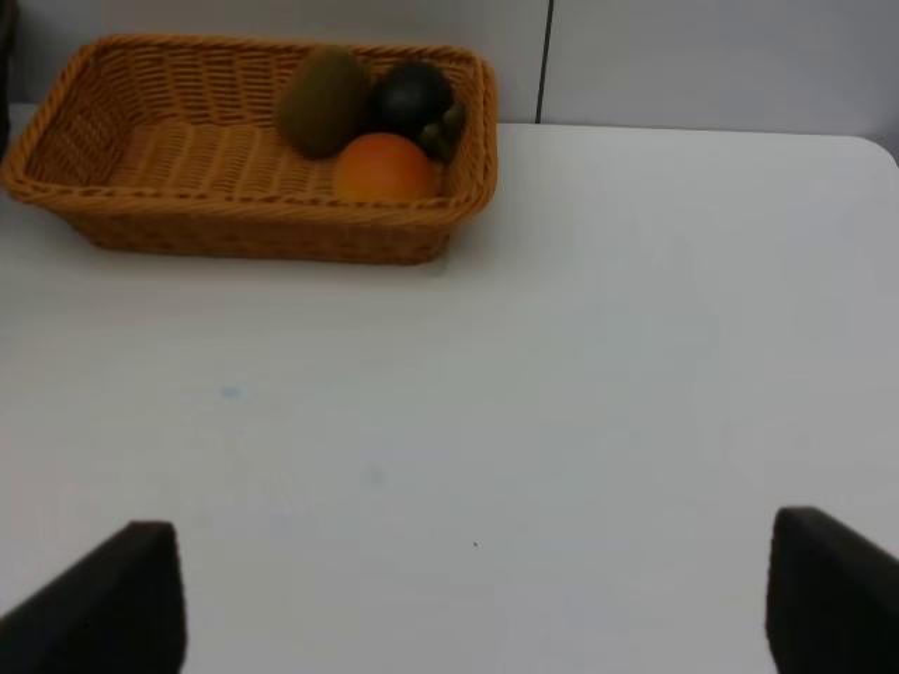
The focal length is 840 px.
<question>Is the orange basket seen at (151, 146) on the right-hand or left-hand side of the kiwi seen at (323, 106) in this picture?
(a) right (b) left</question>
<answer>(b)</answer>
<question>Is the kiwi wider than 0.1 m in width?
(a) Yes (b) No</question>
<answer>(b)</answer>
